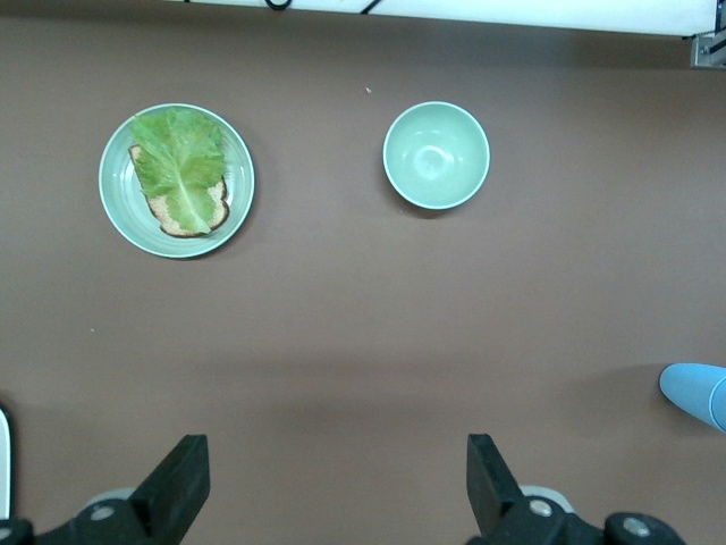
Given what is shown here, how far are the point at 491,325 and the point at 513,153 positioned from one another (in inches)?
9.42

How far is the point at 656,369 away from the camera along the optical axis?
0.62 m

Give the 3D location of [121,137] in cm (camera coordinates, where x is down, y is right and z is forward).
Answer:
(-18.2, -31.9, 56.8)

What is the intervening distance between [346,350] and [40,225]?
446 millimetres

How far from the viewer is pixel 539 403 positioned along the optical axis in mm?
616

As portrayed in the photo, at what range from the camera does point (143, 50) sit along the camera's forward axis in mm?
587

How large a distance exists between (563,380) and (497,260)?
194 mm

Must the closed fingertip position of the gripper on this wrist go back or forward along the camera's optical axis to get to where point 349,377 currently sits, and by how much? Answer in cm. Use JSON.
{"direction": "forward", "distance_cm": 44.1}

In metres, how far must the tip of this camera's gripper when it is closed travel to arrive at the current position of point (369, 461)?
0.48

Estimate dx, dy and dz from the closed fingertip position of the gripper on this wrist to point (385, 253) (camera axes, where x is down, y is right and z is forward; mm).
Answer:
(-95, 35, 439)

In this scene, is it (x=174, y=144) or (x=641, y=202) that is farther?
(x=641, y=202)

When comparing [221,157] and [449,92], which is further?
[449,92]

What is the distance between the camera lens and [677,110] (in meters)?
0.61

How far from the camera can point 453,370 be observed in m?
0.61

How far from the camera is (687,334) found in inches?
24.46

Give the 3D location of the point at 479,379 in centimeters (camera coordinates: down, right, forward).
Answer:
(14.3, 15.7, 61.2)

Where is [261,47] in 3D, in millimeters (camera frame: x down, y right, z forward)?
(-312, -143, 592)

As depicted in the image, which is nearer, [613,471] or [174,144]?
[174,144]

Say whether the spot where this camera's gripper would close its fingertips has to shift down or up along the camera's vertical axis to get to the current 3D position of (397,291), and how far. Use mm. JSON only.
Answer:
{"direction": "up", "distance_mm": 43}

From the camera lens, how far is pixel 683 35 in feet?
2.00

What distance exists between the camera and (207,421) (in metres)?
0.60

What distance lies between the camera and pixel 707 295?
621 mm

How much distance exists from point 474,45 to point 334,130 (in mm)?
227

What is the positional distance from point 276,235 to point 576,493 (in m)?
0.56

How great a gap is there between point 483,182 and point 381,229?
156 mm
